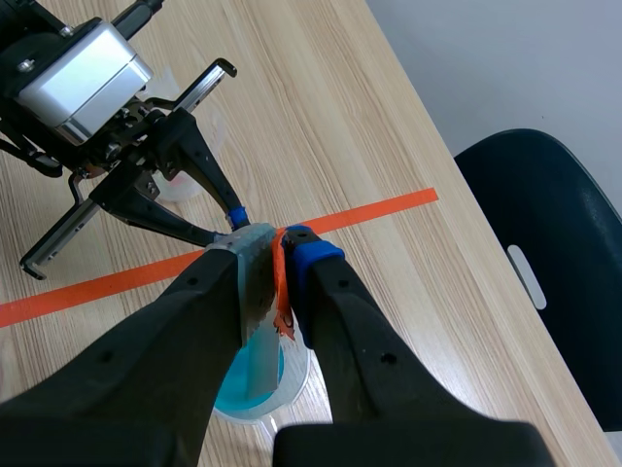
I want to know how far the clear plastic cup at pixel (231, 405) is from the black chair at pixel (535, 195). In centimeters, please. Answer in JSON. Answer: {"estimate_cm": 50.1}
